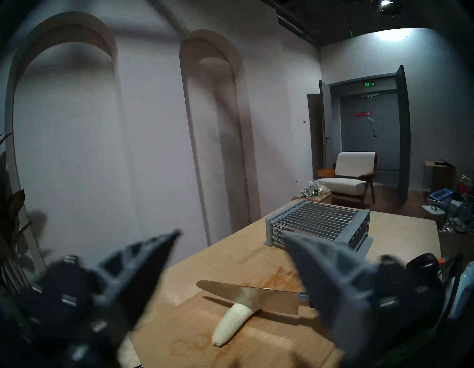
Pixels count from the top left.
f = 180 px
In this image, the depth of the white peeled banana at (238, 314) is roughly 272 mm.
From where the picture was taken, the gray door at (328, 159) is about 3519 mm away.
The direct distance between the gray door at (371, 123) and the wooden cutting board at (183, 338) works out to 6271 mm.
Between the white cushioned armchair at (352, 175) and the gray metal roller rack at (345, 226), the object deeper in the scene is the white cushioned armchair.
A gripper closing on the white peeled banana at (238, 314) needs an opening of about 31 mm.
